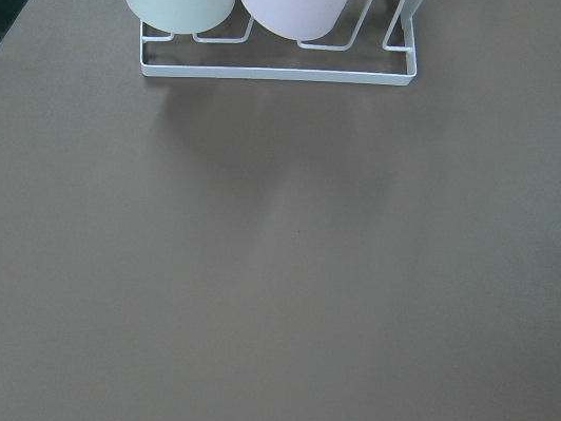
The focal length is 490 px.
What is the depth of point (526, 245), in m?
0.396
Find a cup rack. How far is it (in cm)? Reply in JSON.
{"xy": [374, 52], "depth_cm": 42.1}
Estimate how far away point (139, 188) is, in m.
0.380
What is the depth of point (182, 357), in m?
0.355
